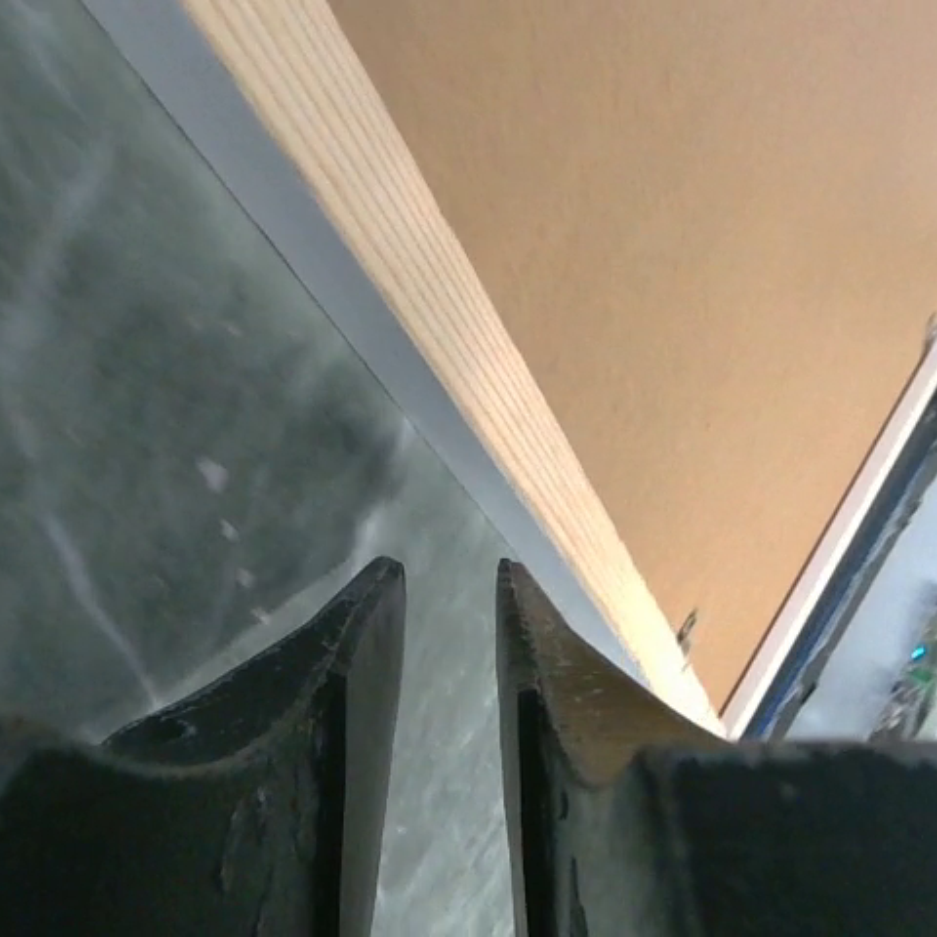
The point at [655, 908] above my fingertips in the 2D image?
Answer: No.
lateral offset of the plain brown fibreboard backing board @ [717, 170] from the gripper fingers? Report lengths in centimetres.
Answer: 5.8 centimetres to the right.
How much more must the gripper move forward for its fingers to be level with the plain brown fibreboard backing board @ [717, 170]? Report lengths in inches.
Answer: ~3.6 inches.
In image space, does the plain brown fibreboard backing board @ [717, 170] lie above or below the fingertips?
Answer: Above.
